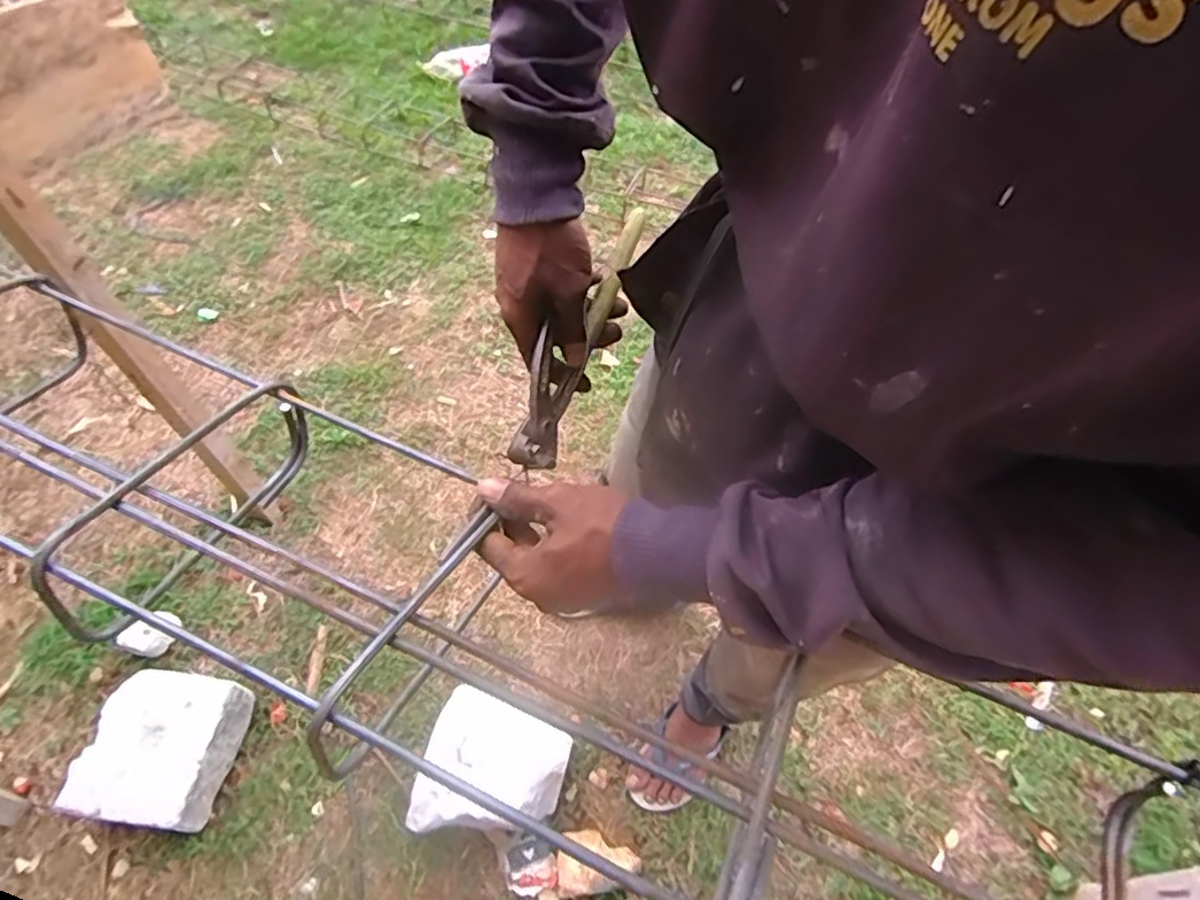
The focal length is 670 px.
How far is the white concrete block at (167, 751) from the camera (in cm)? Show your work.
Edges: (188, 672), (127, 825)
Physical size ≈ 25.0 cm
Size in pixels = √((188 − 127)² + (825 − 672)²) = 165 px
Distance = focal length × physical size / size in pixels = 670 × 25.0 / 165 = 101.5 cm
